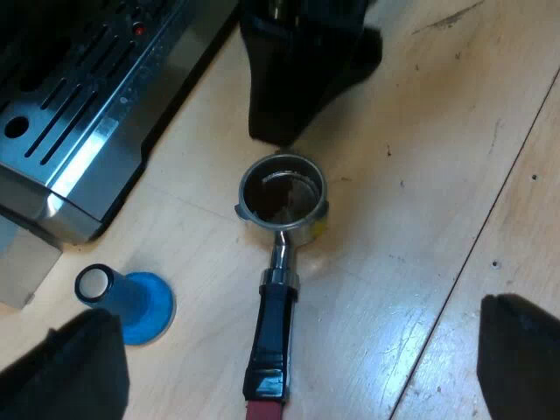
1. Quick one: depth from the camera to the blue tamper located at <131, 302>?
about 33.3 centimeters
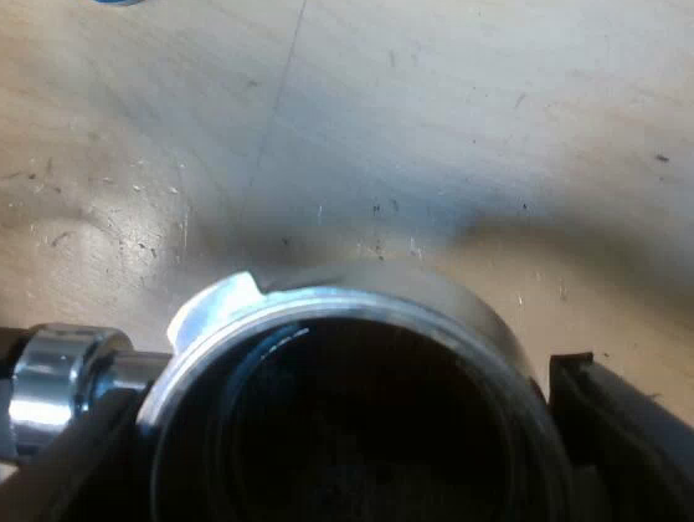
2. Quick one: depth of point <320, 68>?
about 30.1 centimeters
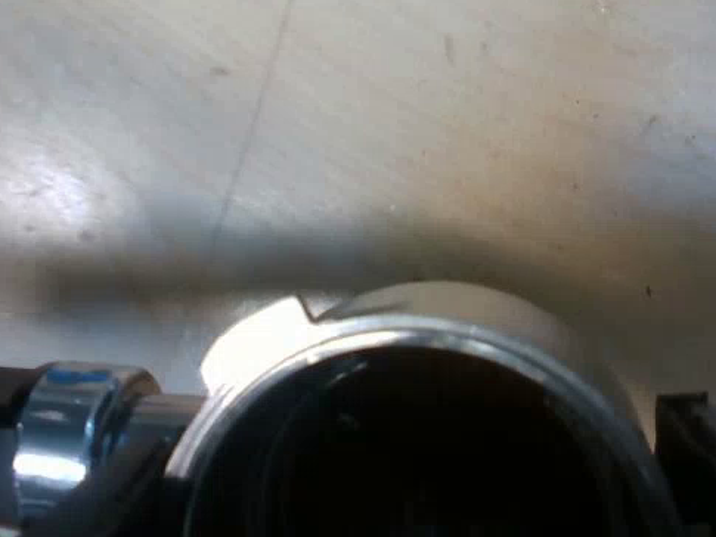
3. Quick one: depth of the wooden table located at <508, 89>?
about 21.3 centimeters
